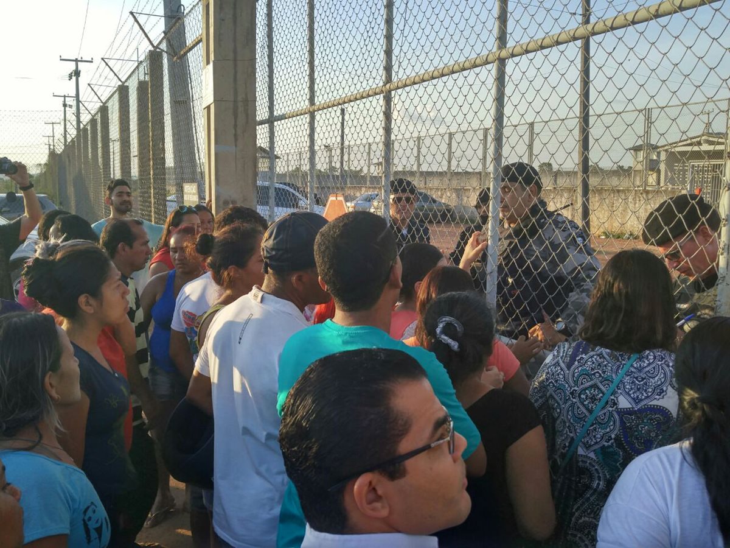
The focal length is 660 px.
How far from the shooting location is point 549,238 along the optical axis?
3.12 m

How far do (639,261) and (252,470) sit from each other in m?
1.45

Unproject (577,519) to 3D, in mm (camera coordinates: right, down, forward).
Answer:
(702, 811, 2193)

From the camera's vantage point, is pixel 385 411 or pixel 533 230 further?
pixel 533 230

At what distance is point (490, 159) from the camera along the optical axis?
9.68 ft

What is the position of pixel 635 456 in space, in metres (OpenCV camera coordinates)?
(0.85, 0.57, 2.09)

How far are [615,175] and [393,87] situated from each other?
4.95ft

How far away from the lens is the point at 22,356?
1.99 meters

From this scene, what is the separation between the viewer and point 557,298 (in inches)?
128

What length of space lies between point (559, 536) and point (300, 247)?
131 centimetres

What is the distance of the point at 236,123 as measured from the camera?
6031 millimetres

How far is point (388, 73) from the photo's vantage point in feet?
12.3

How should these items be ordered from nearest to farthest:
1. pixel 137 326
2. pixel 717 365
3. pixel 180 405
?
pixel 717 365 < pixel 180 405 < pixel 137 326

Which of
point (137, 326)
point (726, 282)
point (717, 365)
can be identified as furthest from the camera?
point (137, 326)

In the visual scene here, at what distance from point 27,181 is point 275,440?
15.3 ft

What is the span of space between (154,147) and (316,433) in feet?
30.4

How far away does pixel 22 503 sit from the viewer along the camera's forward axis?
175 centimetres

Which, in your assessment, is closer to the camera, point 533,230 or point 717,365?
point 717,365

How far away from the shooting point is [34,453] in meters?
1.88

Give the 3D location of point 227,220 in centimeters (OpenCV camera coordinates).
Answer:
(-83, -33, 402)

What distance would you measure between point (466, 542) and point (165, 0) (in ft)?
27.6

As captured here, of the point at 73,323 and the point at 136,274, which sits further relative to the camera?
the point at 136,274

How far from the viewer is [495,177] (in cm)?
291
